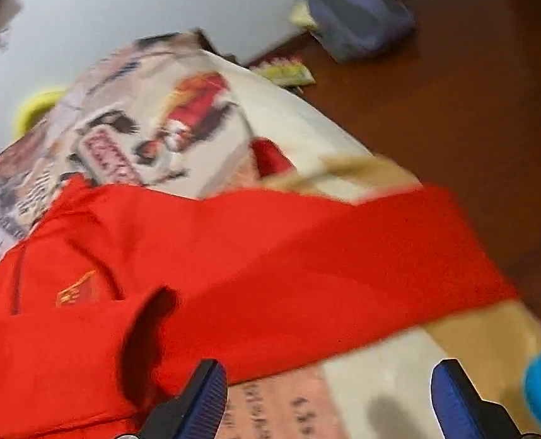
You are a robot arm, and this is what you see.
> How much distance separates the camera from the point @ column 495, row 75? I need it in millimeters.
It's roughly 982 mm from the lens.
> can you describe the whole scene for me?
a red piece of clothing lies across a light cloth printed with colourful designs. beyond the cloth there's a dark brown surface, with a greyish item near the top. two dark gripper fingers poke in from the bottom edge.
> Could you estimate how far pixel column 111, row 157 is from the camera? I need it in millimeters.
Approximately 521 mm.
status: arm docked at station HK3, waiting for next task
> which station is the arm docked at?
station HK3
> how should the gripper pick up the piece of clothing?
pinch a fold or raised edge of the fabric gently and lift it slowly so it doesn't snag or drag the cloth underneath.
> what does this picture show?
a red garment spread out on a patterned cloth, with two dark gripper tips at the bottom of the view.
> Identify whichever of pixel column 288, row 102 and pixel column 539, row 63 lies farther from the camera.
Pixel column 539, row 63, it's more distant.
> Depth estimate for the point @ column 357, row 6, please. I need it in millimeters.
Looks like 1159 mm.
